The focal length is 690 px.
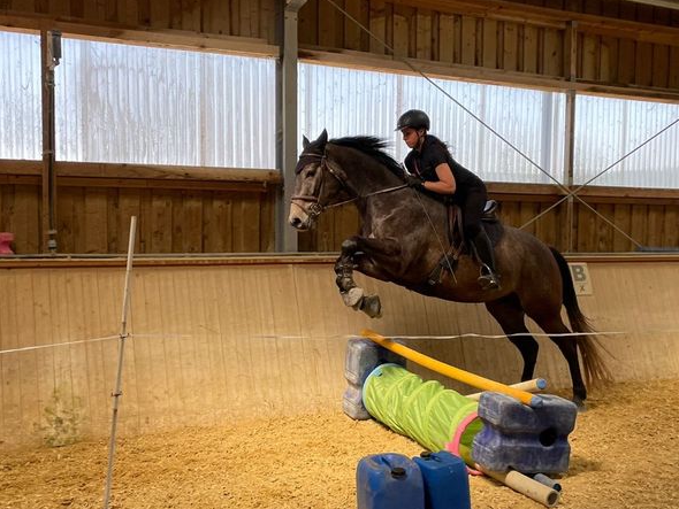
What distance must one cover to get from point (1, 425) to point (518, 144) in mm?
6914

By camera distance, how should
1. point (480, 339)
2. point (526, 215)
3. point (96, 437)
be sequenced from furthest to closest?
point (526, 215) → point (480, 339) → point (96, 437)

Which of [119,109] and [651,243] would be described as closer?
[119,109]

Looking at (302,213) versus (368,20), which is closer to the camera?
(302,213)

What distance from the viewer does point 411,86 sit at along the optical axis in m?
8.37

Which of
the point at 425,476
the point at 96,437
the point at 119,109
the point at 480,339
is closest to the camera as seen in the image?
the point at 425,476

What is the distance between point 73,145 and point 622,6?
7.26m

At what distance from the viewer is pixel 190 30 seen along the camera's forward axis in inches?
286

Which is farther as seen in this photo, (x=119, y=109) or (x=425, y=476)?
(x=119, y=109)

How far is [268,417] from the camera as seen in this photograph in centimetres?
477

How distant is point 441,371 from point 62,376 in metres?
2.30

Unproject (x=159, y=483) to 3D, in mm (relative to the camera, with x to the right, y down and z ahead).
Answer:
(-919, 1177, 3592)

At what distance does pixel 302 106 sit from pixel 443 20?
2140 mm

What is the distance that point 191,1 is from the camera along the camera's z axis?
7.27 m

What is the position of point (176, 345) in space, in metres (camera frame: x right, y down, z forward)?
(-1.07, 0.61, 4.67)

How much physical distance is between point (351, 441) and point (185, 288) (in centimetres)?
156

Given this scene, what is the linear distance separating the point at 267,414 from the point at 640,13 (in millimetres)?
7977

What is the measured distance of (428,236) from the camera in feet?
15.5

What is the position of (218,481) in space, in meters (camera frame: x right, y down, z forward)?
(-0.62, 1.18, 3.60)

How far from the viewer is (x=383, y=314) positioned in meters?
5.45

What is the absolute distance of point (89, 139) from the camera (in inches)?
277

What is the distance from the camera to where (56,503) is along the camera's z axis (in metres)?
3.32

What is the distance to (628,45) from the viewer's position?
953 centimetres
